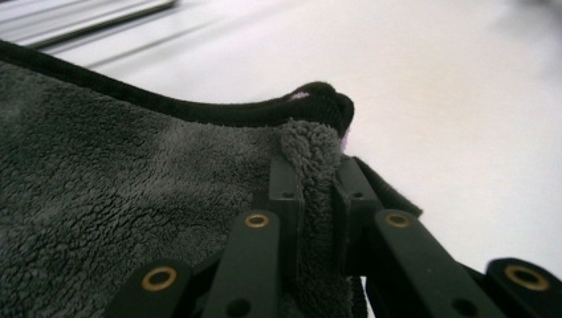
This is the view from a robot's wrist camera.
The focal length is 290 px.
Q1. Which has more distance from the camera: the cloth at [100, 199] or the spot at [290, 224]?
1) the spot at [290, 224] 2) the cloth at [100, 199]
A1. 2)

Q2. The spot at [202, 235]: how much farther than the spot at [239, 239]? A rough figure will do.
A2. 0.04 metres

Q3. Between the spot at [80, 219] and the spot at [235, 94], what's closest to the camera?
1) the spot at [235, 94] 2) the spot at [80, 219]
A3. 2)

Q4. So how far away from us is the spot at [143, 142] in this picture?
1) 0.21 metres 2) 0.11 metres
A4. 2)

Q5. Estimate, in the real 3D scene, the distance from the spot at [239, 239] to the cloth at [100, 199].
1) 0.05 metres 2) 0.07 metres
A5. 2)

